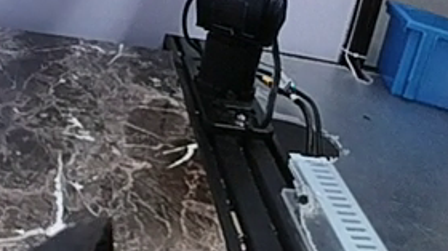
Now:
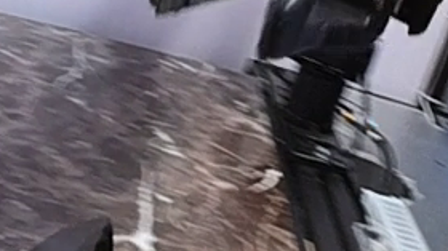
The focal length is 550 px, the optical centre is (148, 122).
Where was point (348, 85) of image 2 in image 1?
[266, 50]
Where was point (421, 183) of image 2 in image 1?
[347, 139]
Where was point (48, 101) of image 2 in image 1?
out of view
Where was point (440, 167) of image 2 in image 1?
[368, 121]
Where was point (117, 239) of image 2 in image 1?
[31, 233]
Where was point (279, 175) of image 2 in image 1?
[195, 147]
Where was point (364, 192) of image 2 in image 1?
[289, 156]
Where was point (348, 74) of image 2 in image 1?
[262, 39]
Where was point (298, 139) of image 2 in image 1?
[216, 110]
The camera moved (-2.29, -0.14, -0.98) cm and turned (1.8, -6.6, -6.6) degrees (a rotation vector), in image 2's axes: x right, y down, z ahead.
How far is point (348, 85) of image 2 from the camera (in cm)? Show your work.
In image 1: (266, 50)
Lens distortion: too large to triangulate
Estimated depth ≈ 55.5 cm
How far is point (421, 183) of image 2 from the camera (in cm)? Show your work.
In image 1: (347, 139)
Lens distortion: too large to triangulate
Estimated depth ≈ 53.7 cm
